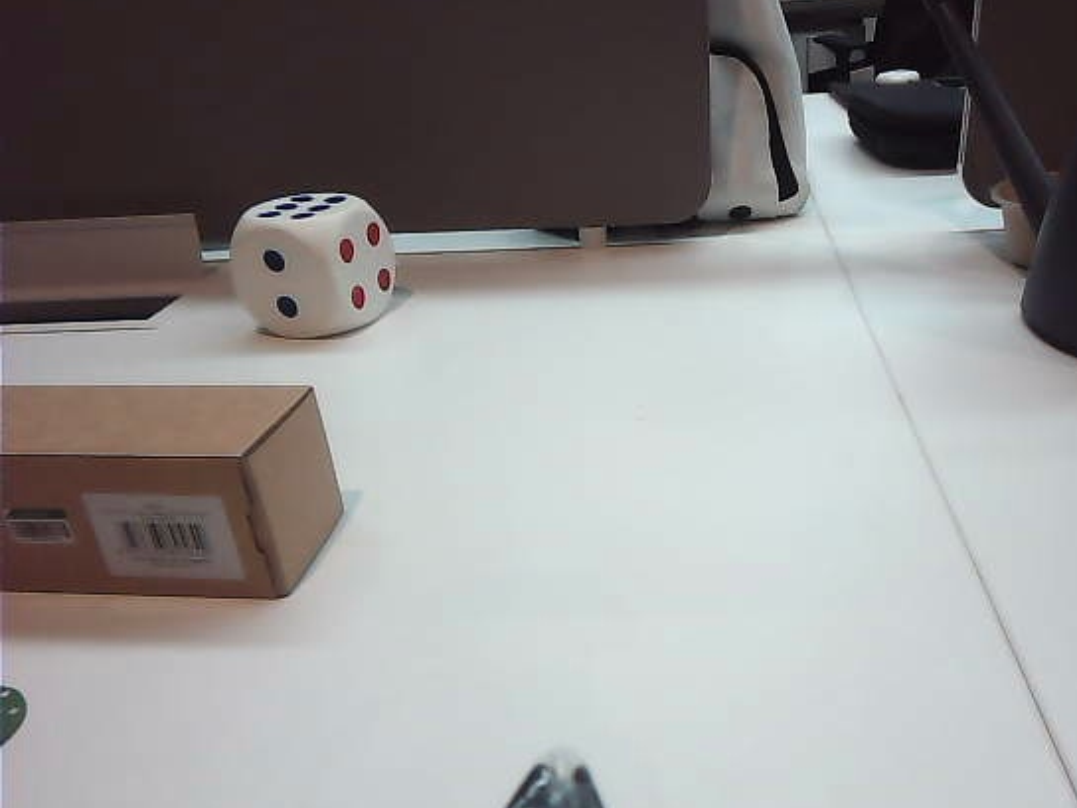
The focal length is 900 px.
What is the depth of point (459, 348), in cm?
58.8
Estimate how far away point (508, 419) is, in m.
0.50
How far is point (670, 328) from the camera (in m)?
0.60
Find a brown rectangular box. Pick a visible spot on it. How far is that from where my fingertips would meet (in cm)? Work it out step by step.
Where the fingertips would meet: pixel (559, 767), depth ≈ 9.6 cm
Brown rectangular box: pixel (139, 490), depth ≈ 35.3 cm
Forward = object depth − fingertip depth = 35.3 − 9.6 = 25.7 cm
Right of the fingertips ≈ -18.8 cm
Down from the fingertips ≈ -0.9 cm
Total distance = √(forward² + right² + down²) = √(25.7² + (-18.8)² + (-0.9)²) = 31.9 cm
